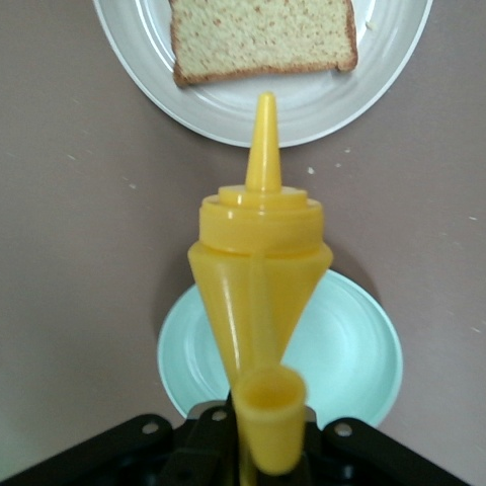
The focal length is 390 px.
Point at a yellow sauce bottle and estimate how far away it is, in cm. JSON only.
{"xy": [257, 253], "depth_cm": 12.1}
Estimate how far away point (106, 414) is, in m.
0.38
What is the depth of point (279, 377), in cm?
12.5
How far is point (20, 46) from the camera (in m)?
0.26
